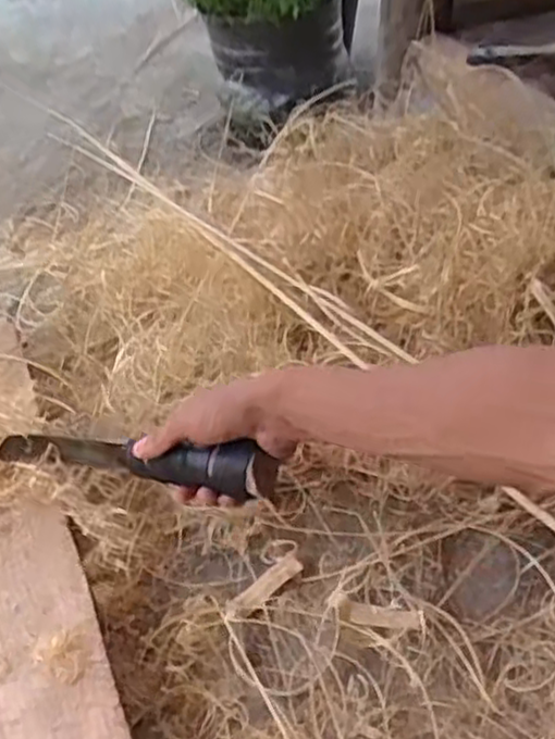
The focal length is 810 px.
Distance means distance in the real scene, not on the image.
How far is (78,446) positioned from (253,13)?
84.1cm

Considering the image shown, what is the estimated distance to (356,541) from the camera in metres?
0.757

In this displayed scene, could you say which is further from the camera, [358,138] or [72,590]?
[358,138]

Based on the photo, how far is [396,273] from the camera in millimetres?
806

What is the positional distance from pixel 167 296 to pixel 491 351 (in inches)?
22.94

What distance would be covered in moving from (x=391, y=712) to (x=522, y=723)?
10.4 cm

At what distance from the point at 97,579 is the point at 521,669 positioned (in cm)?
38.5

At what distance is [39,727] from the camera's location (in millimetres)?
562

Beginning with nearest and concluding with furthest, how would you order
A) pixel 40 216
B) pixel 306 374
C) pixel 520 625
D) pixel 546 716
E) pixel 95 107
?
pixel 306 374, pixel 546 716, pixel 520 625, pixel 40 216, pixel 95 107

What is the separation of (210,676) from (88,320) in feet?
1.621

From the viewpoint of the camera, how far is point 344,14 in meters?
1.393

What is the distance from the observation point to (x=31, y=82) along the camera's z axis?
5.835ft

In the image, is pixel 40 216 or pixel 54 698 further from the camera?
pixel 40 216

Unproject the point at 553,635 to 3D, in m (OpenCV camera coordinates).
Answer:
(0.234, 0.225, 0.661)

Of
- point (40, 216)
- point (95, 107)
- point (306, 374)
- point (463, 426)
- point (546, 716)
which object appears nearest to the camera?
point (463, 426)

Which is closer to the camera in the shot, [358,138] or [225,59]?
[358,138]

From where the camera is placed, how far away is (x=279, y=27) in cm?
130.6

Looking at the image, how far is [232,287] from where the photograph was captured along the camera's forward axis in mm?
923

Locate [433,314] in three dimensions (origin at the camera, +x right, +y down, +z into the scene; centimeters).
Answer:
(15.0, -5.1, 78.9)

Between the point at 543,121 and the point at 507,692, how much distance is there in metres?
0.621

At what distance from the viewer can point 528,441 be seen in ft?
1.383

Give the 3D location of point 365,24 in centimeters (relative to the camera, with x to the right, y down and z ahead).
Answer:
(19.5, -75.4, 190.5)

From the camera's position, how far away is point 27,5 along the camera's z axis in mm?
2336
